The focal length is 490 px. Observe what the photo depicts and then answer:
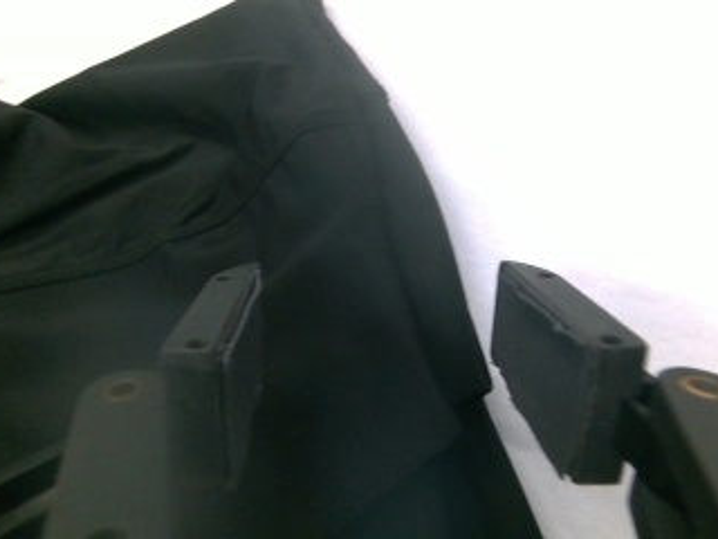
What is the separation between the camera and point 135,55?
0.232m

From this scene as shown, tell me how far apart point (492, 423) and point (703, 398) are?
0.064m

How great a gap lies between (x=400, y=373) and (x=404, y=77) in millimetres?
129

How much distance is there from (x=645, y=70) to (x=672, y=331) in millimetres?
99

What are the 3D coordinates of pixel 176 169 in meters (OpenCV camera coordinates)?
(-0.074, -0.040, 0.193)

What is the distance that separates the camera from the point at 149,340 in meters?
0.161

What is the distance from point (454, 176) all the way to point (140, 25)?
7.77 inches

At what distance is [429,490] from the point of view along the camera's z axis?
0.108m

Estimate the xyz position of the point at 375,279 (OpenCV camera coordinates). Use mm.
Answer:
(5, 3, 150)

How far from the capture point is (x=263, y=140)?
183 millimetres

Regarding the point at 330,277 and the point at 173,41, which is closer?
the point at 330,277

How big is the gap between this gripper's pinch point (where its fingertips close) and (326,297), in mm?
40

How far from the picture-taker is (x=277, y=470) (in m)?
0.127

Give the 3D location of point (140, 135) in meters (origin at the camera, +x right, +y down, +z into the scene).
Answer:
(-0.096, -0.059, 0.209)

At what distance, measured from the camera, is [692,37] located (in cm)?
17.9

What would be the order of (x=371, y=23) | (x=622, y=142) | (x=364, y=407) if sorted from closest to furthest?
(x=364, y=407) → (x=622, y=142) → (x=371, y=23)

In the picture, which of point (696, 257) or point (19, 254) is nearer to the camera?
point (696, 257)

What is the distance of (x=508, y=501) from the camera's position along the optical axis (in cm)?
10.8

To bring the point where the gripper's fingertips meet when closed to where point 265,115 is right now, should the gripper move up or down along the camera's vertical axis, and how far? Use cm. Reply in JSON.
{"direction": "up", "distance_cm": 6.5}

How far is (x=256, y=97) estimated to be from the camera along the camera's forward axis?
0.190 metres

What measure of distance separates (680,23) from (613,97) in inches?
1.55

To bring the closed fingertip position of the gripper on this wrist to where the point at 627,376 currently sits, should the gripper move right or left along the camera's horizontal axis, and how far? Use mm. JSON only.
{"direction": "right", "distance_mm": 35}

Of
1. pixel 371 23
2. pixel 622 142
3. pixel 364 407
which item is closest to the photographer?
pixel 364 407

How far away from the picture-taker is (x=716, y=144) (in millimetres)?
160

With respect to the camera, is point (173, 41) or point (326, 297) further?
point (173, 41)

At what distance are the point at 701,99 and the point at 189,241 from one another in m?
0.182

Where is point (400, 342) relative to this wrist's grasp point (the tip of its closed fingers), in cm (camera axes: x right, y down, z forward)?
(0.8, 1.4, 2.4)
